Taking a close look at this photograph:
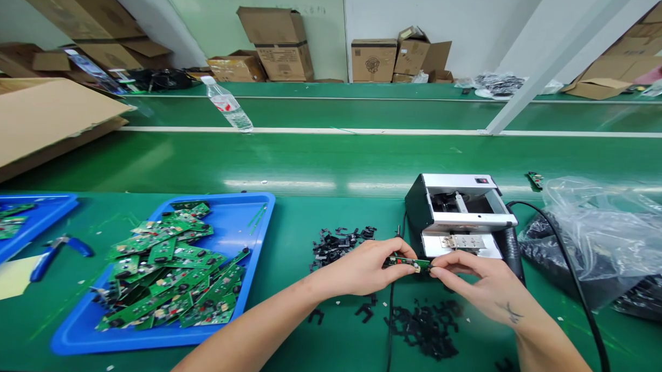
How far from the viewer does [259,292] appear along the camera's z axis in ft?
1.106

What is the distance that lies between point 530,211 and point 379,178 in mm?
397

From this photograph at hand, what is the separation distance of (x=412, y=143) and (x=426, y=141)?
61mm

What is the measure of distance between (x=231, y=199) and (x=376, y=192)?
380mm

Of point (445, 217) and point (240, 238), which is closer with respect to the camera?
point (445, 217)

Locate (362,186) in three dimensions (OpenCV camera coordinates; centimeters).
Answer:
(9.3, 0.2, 47.8)

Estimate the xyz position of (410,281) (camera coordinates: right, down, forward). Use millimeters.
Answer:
(150, 240, 295)

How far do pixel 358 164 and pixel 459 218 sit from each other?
15.27 inches

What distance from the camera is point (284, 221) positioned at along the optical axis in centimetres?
43.7

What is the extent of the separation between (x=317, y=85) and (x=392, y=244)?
4.484 ft

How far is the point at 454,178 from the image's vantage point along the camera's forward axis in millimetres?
275

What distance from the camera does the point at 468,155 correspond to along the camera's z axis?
1.720 feet

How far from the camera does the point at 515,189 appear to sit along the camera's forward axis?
41.4cm

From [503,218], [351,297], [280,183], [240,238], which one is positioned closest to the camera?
[503,218]

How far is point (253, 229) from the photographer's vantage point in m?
0.424

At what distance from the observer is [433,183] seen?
0.275m

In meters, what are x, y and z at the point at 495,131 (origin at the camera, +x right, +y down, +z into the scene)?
(0.652, -0.288, 0.579)

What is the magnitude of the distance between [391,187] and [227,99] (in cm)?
68.6

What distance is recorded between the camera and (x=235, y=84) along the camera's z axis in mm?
1427

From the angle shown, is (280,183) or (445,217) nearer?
(445,217)

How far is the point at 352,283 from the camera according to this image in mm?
202

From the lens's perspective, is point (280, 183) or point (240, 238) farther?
point (280, 183)

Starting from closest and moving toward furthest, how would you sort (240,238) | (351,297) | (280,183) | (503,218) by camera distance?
(503,218), (351,297), (240,238), (280,183)
